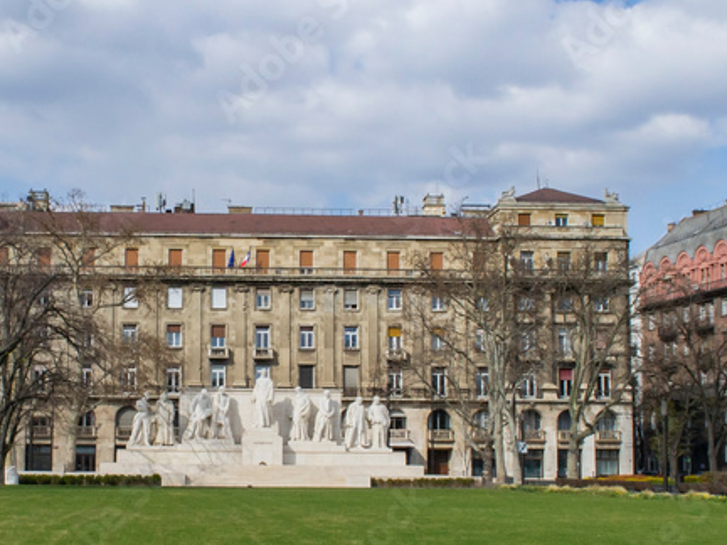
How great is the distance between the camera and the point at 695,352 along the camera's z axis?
205ft

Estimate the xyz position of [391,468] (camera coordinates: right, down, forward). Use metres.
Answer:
(1.13, 8.61, 54.30)

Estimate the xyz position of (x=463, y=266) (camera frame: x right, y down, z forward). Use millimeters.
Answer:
(5905, -341, 75178)

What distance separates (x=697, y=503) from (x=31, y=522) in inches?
866

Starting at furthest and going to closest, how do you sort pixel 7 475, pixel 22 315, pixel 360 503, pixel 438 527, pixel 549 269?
1. pixel 549 269
2. pixel 7 475
3. pixel 22 315
4. pixel 360 503
5. pixel 438 527

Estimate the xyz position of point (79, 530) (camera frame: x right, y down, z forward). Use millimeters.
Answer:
(-5074, 4648, 21496)

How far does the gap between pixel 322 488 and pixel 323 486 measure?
1820mm

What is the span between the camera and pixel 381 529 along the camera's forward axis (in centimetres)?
2330

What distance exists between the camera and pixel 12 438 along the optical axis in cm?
5003

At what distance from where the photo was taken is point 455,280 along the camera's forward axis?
66.3 metres

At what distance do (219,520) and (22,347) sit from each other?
81.4ft

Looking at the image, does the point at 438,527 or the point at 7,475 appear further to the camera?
the point at 7,475

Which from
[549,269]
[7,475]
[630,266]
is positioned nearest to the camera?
[7,475]

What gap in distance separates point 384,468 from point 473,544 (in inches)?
1341

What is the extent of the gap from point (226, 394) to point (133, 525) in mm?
34173

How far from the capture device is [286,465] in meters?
54.2

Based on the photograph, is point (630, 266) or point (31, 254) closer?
point (31, 254)

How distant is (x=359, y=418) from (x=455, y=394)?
23.8 meters

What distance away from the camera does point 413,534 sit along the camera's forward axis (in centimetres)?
2230

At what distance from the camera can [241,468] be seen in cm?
5291

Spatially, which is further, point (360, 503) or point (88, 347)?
point (88, 347)

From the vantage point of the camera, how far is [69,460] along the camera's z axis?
251 ft

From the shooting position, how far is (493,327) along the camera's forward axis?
57.6 m
